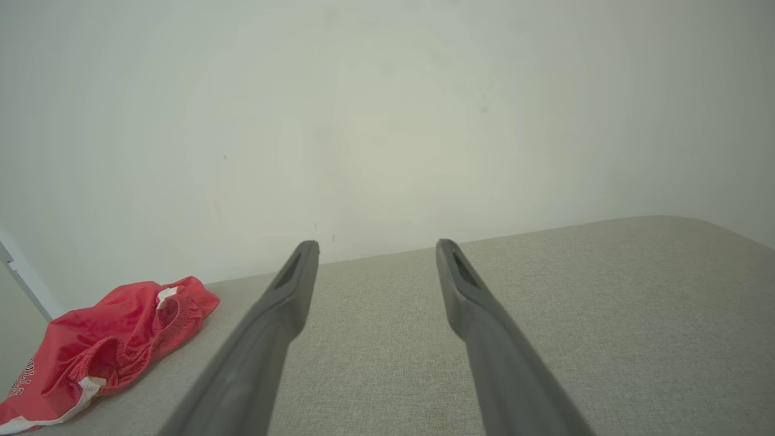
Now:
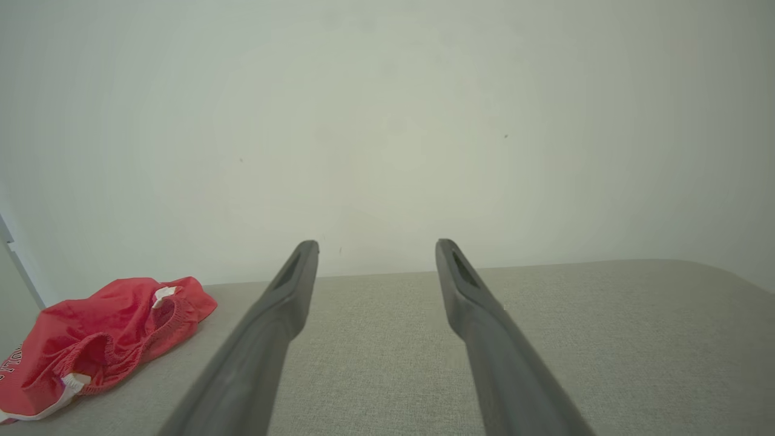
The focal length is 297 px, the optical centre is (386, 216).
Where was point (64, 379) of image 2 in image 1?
[81, 382]
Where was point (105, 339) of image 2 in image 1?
[115, 342]
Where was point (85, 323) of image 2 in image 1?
[93, 329]
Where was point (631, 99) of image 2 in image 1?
[607, 60]
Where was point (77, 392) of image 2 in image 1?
[95, 393]
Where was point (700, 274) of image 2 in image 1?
[681, 227]
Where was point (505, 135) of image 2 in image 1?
[485, 108]
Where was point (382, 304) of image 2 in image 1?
[377, 283]
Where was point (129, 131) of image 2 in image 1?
[113, 139]
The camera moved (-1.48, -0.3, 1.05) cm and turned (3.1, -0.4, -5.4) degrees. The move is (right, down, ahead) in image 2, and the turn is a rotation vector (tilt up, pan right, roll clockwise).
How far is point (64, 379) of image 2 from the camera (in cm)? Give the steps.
In image 1: (81, 382)
Lens distortion: too large to triangulate
Depth by eye ≈ 31.4 cm
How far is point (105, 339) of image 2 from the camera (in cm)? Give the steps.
In image 1: (115, 342)
Lens distortion: too large to triangulate
Depth by eye ≈ 35.8 cm
